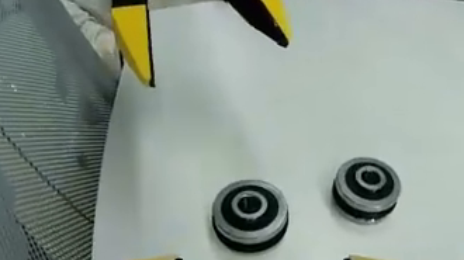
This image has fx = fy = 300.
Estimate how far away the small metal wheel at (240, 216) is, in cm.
16.2
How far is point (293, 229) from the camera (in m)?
0.164
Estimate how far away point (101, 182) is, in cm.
19.8
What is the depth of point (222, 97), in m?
0.282
